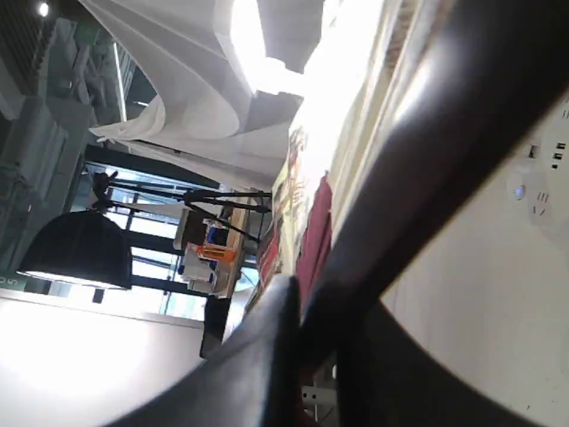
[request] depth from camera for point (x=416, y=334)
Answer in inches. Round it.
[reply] 31 inches
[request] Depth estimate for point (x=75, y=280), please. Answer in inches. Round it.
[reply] 142 inches
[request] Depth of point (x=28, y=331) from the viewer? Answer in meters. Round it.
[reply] 3.67 meters
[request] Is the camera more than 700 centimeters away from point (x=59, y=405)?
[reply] Nope
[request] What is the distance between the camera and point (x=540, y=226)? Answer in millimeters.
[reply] 497 millimeters
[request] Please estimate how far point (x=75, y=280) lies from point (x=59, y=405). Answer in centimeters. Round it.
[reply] 75 centimeters
